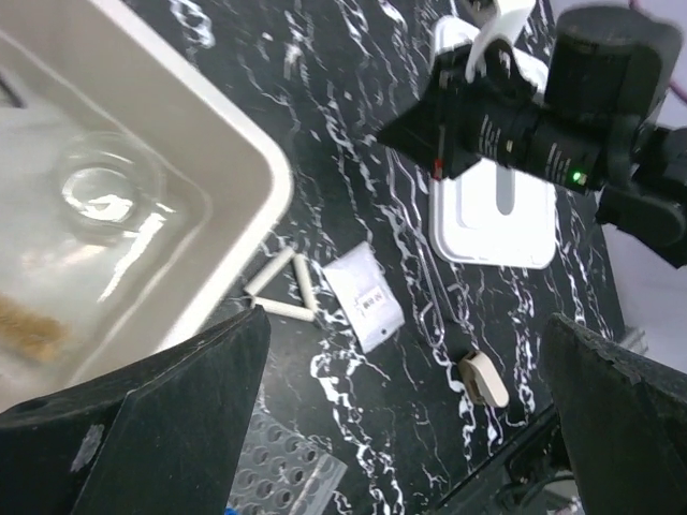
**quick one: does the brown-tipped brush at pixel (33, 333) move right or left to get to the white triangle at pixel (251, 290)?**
right

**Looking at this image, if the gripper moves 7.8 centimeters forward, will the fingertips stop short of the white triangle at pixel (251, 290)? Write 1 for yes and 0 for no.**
1

